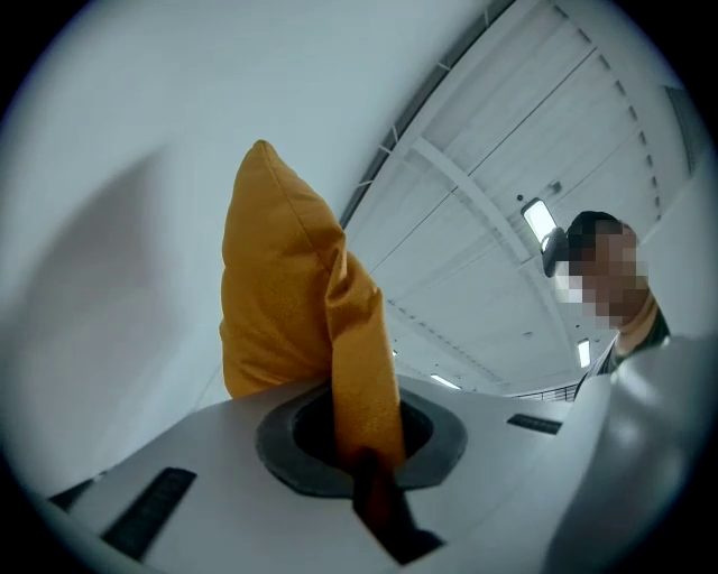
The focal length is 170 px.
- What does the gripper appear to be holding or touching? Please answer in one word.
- Cushion
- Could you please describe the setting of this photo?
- It appears to be a large indoor space with a high, pale ceiling and bright lights.
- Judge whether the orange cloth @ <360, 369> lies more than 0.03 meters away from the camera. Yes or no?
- Yes.
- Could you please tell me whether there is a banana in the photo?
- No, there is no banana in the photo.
